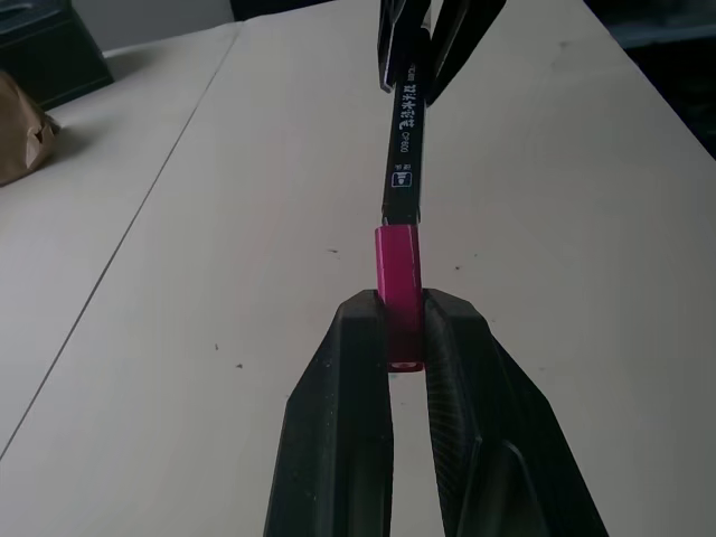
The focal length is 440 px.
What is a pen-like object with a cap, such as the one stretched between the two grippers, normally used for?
It is normally used for writing or drawing.

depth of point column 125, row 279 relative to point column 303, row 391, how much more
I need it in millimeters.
188 millimetres.

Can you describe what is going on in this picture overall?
Two dark grippers, one at the top and one at the bottom, hold opposite ends of a slim black and pinkish-red object that looks like a marker. Beneath them is a pale surface with a few dark specks and a thin line running across its left side. A crumpled brown item and a dark green object sit at the left edge.

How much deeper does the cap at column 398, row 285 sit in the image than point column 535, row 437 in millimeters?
Looks like 34 millimetres.

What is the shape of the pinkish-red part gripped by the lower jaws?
It is long and narrow, like a slim rectangular bar.

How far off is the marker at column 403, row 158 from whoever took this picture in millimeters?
The camera is 113 millimetres from the marker at column 403, row 158.

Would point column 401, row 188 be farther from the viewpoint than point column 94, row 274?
nope

